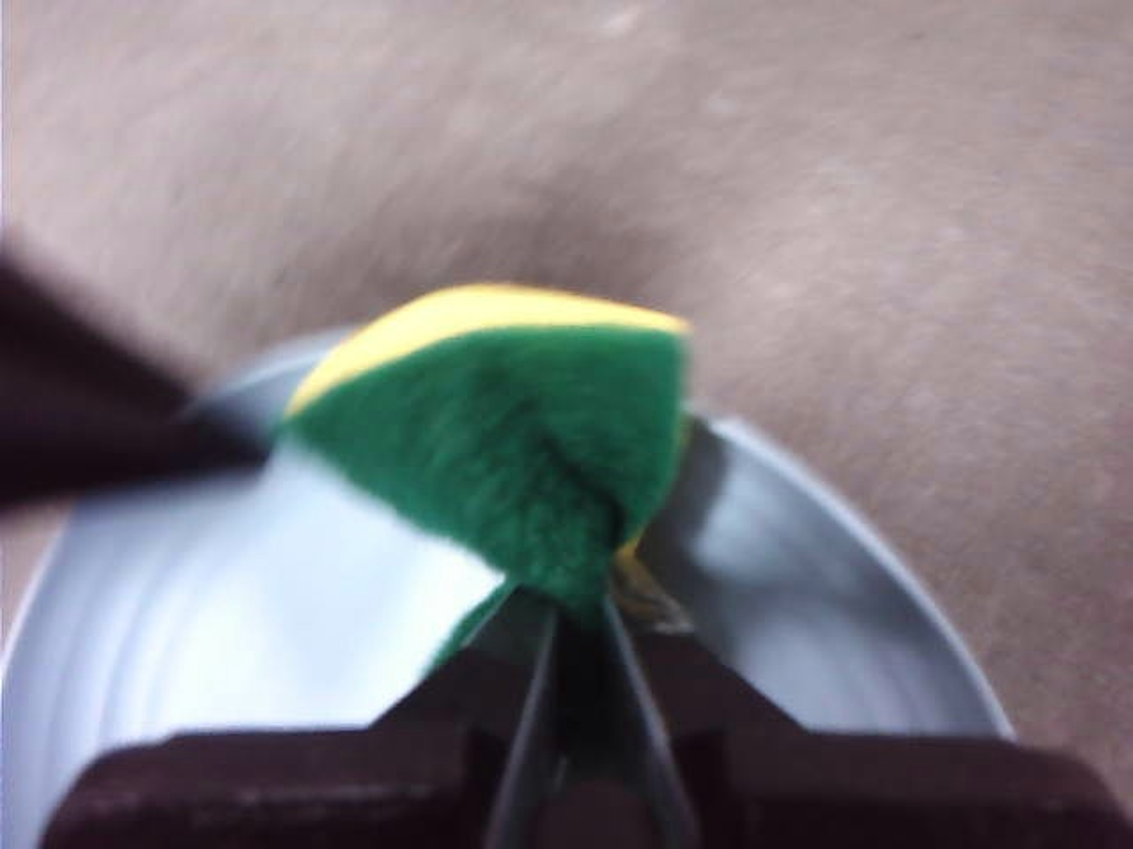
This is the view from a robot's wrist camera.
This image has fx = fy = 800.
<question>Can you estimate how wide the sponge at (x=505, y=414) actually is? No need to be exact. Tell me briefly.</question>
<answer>roughly 6 centimeters</answer>
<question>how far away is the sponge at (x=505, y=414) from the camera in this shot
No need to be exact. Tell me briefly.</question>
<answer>12 centimeters, roughly.</answer>
